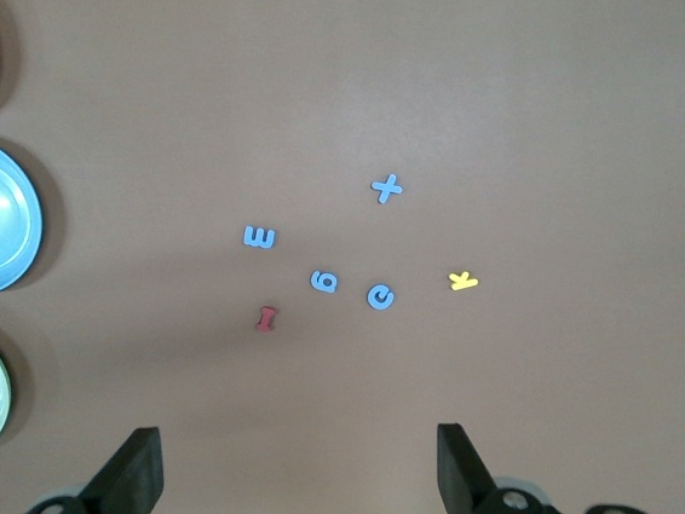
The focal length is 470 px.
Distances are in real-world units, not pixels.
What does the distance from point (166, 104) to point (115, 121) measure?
66 millimetres

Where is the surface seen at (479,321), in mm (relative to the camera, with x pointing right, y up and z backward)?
(180, -84, -618)

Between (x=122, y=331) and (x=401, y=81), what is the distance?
0.476 m

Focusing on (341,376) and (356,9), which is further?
(341,376)

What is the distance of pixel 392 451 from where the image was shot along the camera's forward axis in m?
0.644

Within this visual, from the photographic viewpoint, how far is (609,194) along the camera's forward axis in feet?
1.957

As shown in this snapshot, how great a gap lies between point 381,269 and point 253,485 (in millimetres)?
353

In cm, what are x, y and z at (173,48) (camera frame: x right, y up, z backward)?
(-20.2, 24.8, -55.3)

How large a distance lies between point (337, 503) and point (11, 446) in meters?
0.457

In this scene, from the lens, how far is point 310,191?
584mm

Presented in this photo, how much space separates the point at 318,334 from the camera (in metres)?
0.614

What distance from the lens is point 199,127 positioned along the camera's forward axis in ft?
1.862

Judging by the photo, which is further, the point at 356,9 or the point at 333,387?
the point at 333,387

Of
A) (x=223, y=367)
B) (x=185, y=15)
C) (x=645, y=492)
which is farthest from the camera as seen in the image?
(x=645, y=492)

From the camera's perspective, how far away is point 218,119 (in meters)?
0.567

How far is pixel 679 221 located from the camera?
605 millimetres

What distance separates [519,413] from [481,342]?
0.117 metres

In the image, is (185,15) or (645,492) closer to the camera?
(185,15)

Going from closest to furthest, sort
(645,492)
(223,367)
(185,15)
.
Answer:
(185,15), (223,367), (645,492)

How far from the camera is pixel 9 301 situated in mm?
594

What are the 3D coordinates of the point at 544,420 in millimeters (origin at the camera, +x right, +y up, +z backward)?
(276, -224, -643)

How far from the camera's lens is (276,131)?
0.571 metres

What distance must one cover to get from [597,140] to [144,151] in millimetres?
560
